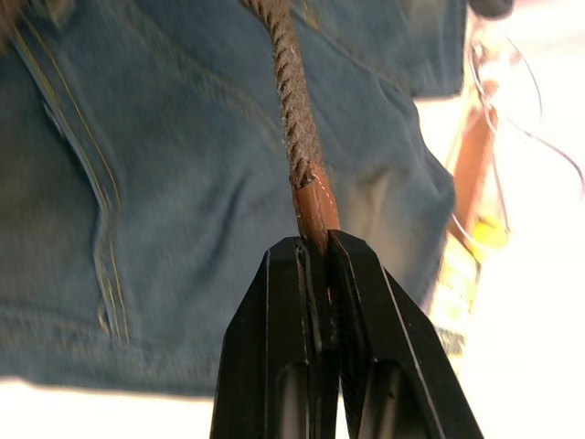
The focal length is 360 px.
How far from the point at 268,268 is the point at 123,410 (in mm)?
159

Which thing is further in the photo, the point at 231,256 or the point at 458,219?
the point at 458,219

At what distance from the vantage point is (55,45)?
13.3cm

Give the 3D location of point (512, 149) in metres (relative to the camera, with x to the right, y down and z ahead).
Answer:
(0.329, -0.100, 0.532)

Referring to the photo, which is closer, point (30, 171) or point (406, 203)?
point (30, 171)

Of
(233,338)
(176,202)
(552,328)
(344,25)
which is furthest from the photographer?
(552,328)

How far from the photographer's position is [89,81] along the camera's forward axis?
5.63 inches

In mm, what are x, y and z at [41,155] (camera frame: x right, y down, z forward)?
(-96, -23, 135)

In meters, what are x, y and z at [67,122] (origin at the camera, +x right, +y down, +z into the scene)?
(-0.089, -0.037, 0.140)

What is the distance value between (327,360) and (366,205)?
25.8cm

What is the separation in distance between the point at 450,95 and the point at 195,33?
1.226 feet

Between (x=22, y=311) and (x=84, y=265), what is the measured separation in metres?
0.027

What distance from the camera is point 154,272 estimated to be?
0.175 metres

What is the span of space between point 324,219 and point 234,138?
124 millimetres

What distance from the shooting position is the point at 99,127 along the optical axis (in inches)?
5.85

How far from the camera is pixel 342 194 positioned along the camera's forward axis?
0.915ft

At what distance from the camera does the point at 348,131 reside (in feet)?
0.901

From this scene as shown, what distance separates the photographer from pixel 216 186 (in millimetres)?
196

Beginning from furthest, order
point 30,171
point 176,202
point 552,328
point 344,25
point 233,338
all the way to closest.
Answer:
point 552,328 → point 344,25 → point 176,202 → point 30,171 → point 233,338

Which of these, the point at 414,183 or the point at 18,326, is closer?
the point at 18,326

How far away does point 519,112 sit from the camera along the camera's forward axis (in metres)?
0.539

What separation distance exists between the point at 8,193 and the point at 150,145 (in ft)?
0.190

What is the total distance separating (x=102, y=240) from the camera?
15.6 cm
